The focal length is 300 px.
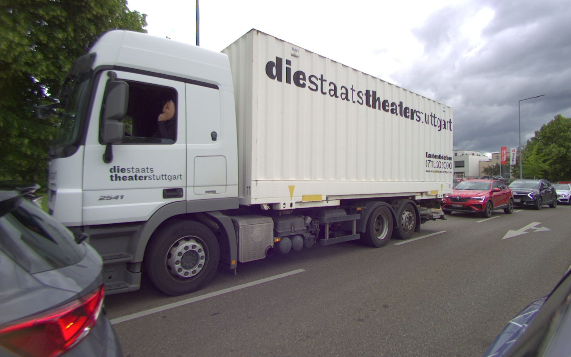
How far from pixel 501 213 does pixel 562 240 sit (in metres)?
6.26

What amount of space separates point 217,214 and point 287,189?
1241 millimetres

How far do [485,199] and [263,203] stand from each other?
11203mm

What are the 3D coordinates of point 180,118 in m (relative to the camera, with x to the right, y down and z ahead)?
(-1.30, -0.71, 3.81)

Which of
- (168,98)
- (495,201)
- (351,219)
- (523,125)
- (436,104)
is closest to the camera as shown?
(168,98)

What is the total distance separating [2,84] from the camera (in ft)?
22.6

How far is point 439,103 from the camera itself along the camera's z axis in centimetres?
845

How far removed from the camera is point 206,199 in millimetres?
3973

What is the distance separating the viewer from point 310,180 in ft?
17.0

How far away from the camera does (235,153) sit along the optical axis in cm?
469

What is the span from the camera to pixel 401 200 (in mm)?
7492

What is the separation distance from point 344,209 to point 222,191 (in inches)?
118

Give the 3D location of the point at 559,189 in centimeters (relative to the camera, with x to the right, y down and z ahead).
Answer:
(1892, 96, 2012)

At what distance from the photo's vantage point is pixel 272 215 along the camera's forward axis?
5289 mm

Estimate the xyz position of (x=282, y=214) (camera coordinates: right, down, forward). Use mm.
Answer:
(5, 688, 5346)

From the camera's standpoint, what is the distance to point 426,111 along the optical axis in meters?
8.00

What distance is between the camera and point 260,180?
4501 mm

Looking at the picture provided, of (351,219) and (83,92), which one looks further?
(351,219)

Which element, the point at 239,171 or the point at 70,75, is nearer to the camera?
the point at 70,75

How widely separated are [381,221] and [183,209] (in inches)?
193

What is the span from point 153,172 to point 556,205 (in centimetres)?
2248

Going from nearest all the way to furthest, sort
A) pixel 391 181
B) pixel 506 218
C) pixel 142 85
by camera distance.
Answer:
pixel 142 85 → pixel 391 181 → pixel 506 218

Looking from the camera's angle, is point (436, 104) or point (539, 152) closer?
point (436, 104)
